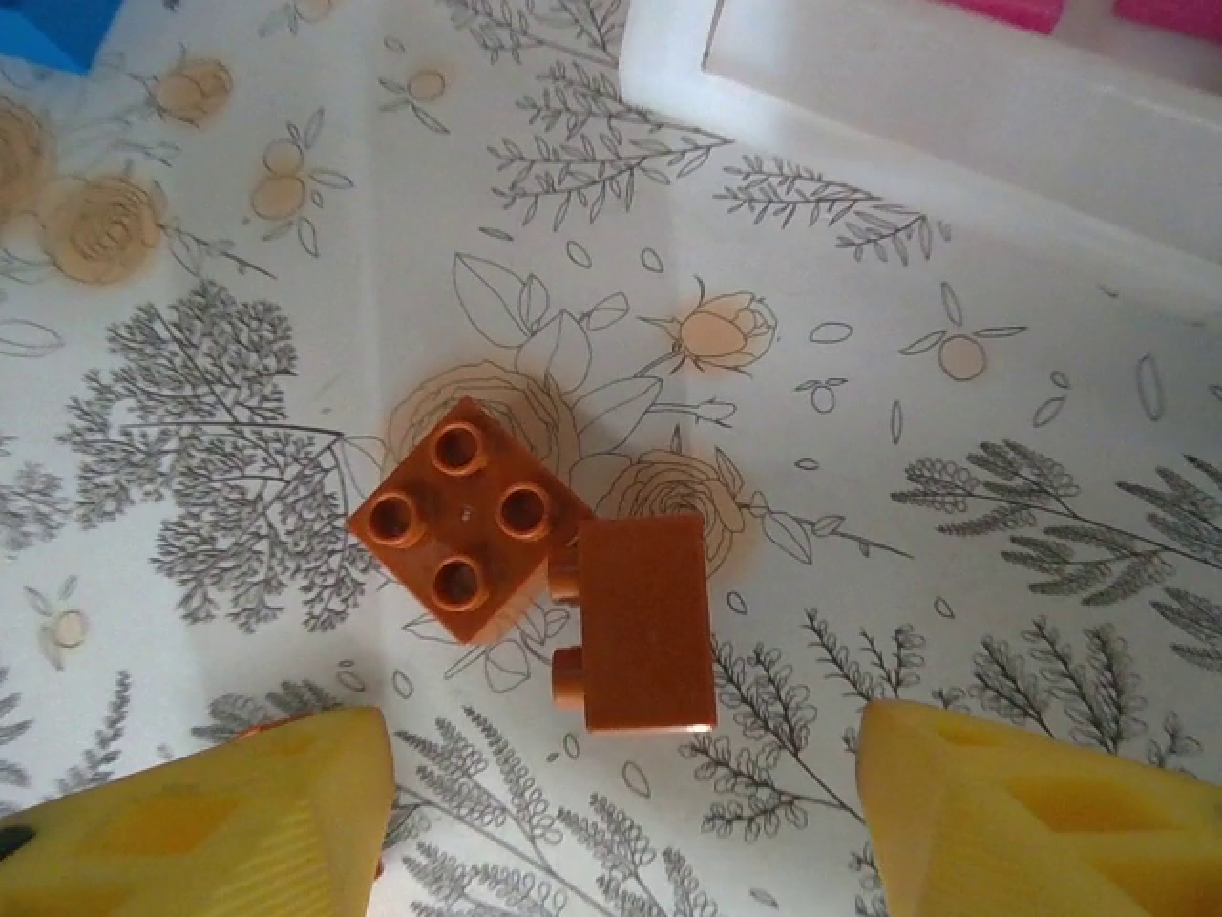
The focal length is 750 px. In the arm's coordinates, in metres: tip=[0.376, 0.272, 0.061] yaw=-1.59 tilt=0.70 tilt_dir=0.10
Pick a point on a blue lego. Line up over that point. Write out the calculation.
Blue lego: pixel (52, 33)
Where the gripper would land: (634, 730)
Error right in the image ≈ -0.133 m
Error up in the image ≈ 0.151 m
Image right, in the arm's axes = (cos(yaw), sin(yaw)) = (cos(-1.59), sin(-1.59)) = (-0.019, -1.000)
Image up, in the arm's axes = (-sin(yaw), cos(yaw)) = (1.000, -0.019)
Move = error right · image right + error up · image up = -0.133 · (-0.019, -1.000) + 0.151 · (1.000, -0.019) = (0.154, 0.130) m
Target = tip + move = (0.376, 0.272) + (0.154, 0.130) = (0.530, 0.402) m
Distance to move = √(0.154² + 0.130²) = 0.202 m
Lined up to begin with (within 0.02 m)? 0.202 ≥ 0.02, so no
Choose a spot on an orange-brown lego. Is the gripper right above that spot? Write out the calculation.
Orange-brown lego: pixel (468, 516)
Where the gripper would land: (634, 730)
Error right in the image ≈ -0.028 m
Error up in the image ≈ 0.034 m
Image right, in the arm's axes = (cos(yaw), sin(yaw)) = (cos(-1.59), sin(-1.59)) = (-0.019, -1.000)
Image up, in the arm's axes = (-sin(yaw), cos(yaw)) = (1.000, -0.019)
Move = error right · image right + error up · image up = -0.028 · (-0.019, -1.000) + 0.034 · (1.000, -0.019) = (0.035, 0.027) m
Target = tip + move = (0.376, 0.272) + (0.035, 0.027) = (0.411, 0.299) m
Distance to move = √(0.035² + 0.027²) = 0.044 m
Lined up (within 0.02 m)? 0.044 ≥ 0.02, so no
